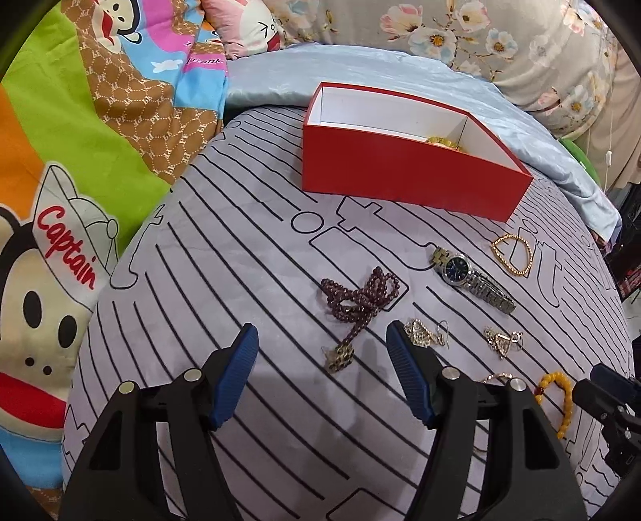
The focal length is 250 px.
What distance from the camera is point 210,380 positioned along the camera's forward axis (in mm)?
72

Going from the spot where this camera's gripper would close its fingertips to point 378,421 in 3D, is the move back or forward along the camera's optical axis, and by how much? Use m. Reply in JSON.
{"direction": "back", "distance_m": 0.018}

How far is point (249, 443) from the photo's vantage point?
0.101 metres

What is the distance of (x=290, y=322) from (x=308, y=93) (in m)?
0.349

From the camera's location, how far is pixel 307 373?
0.420ft

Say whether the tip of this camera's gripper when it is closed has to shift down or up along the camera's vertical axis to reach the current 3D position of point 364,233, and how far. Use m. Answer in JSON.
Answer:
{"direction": "up", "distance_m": 0.056}

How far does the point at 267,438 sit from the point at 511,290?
8.45 inches

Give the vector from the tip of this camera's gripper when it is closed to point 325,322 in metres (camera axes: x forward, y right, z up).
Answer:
(0.016, 0.003, -0.003)

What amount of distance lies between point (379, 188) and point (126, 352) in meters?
0.238

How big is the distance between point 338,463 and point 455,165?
0.747 feet

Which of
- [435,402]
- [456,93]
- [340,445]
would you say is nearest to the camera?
[435,402]

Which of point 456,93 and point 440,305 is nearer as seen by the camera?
point 440,305

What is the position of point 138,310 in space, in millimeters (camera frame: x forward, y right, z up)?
(136, -128, -35)

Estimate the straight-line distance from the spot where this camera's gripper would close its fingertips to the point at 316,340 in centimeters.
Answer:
1.6

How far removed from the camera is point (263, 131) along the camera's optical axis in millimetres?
291

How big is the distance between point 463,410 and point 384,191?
18.9 cm

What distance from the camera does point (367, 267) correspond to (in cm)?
17.2

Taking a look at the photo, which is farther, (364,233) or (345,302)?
(364,233)

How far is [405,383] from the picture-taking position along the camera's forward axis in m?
0.088

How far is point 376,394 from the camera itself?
0.122 metres

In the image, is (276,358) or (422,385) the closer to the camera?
(422,385)

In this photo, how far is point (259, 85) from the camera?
336 millimetres

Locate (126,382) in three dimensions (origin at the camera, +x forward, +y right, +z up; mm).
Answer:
(60, -70, -44)

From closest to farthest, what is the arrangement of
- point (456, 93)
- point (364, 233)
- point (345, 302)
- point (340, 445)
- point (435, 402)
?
point (435, 402), point (340, 445), point (345, 302), point (364, 233), point (456, 93)

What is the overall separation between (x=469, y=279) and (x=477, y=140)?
0.233m

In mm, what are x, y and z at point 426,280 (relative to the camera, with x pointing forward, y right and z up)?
(169, 77, -15)

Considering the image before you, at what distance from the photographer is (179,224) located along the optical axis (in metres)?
0.183
